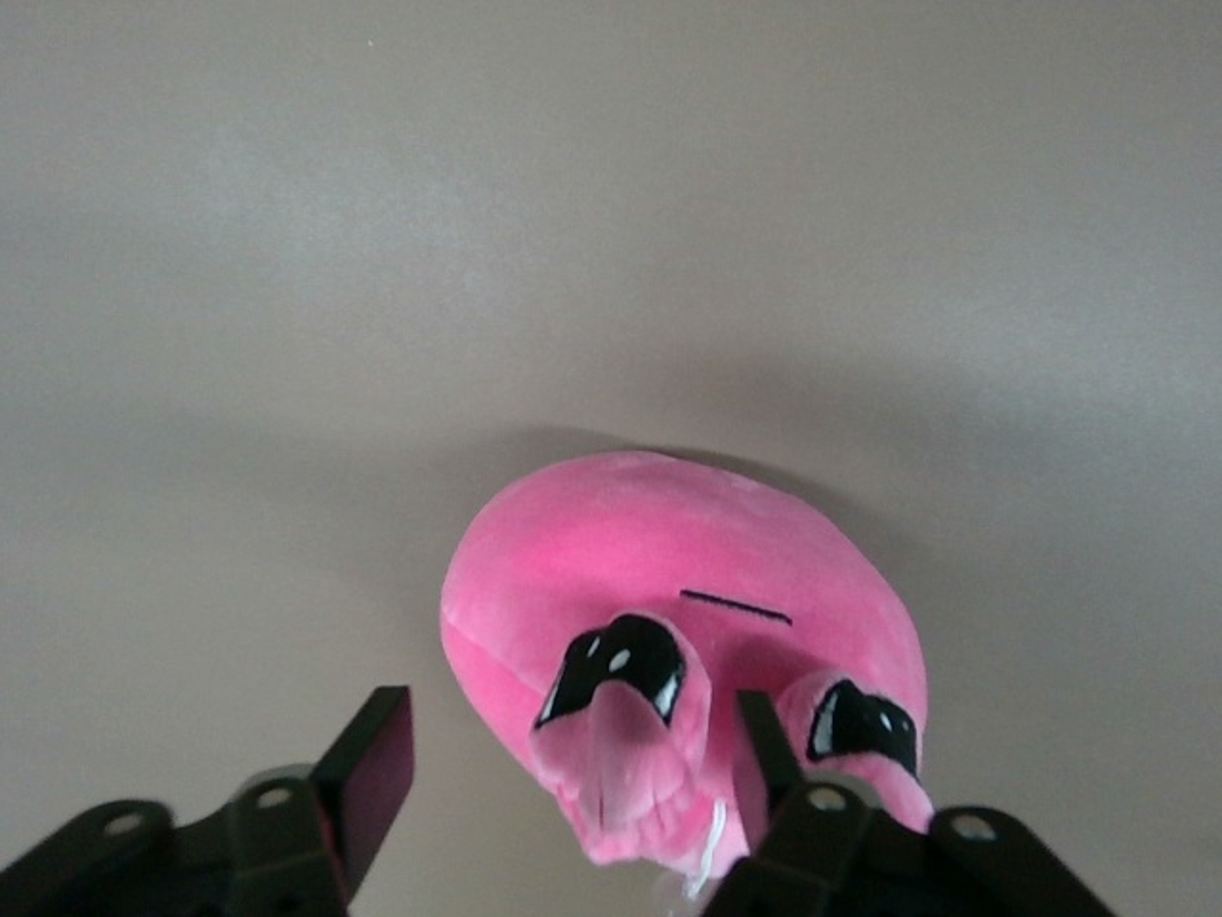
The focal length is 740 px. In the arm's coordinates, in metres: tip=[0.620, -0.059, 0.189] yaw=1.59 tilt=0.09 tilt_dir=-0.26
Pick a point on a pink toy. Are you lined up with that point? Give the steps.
Pink toy: pixel (652, 575)
Where the gripper would land: (578, 696)
Gap right in the image ≈ 0.020 m
Gap up in the image ≈ 0.018 m
Image right, in the arm's axes = (cos(yaw), sin(yaw)) = (cos(1.59), sin(1.59)) = (-0.019, 1.000)
Image up, in the arm's axes = (-sin(yaw), cos(yaw)) = (-1.000, -0.019)
Move = gap right · image right + gap up · image up = 0.020 · (-0.019, 1.000) + 0.018 · (-1.000, -0.019) = (-0.018, 0.020) m
New position = tip + move = (0.620, -0.059) + (-0.018, 0.020) = (0.602, -0.039) m
Distance to move = √((-0.018)² + 0.020²) = 0.027 m
Lined up (within 0.02 m)? 0.027 ≥ 0.02, so no
